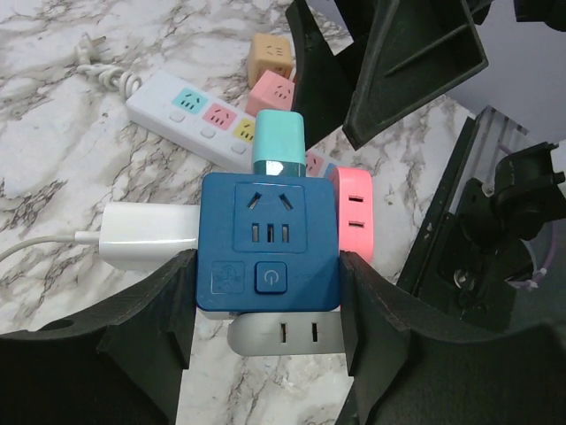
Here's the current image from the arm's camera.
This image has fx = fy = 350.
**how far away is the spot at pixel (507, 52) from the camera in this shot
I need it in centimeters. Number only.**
58.8

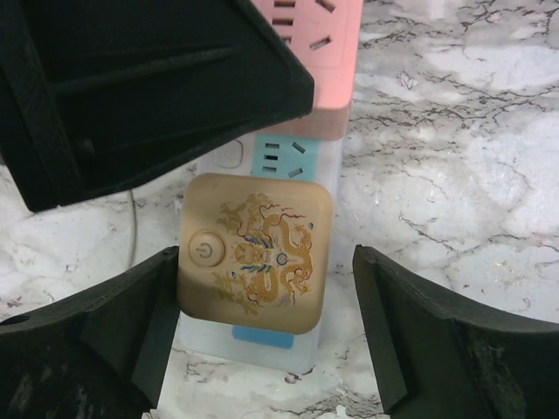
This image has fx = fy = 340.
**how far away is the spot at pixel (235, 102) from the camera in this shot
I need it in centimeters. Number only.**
9.7

